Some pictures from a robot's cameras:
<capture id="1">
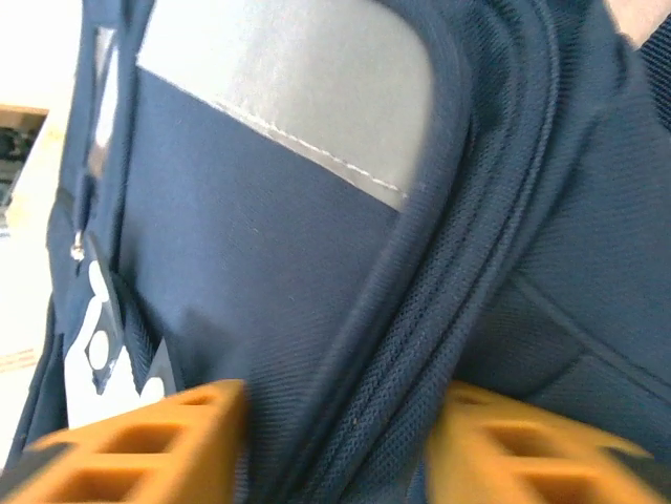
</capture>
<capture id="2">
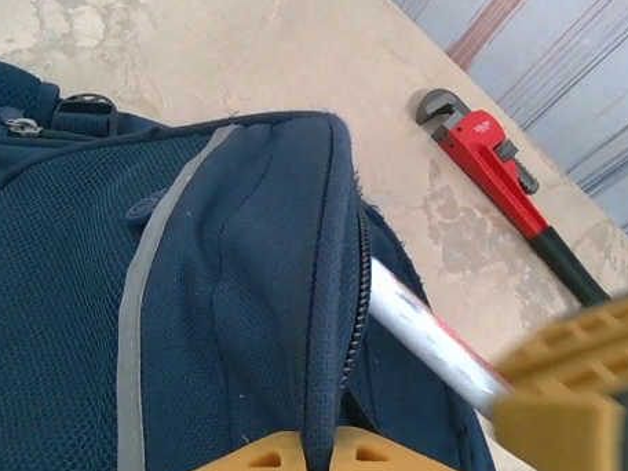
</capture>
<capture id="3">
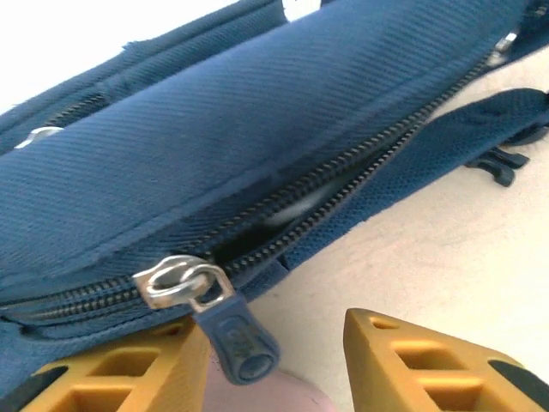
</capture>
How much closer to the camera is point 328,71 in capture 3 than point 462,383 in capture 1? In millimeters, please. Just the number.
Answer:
27
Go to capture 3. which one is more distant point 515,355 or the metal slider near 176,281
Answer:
point 515,355
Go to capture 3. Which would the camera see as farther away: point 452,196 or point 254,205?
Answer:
point 452,196
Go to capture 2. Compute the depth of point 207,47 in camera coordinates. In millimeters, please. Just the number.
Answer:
445
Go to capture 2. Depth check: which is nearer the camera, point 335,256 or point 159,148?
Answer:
point 335,256
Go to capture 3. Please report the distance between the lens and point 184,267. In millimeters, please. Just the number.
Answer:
62
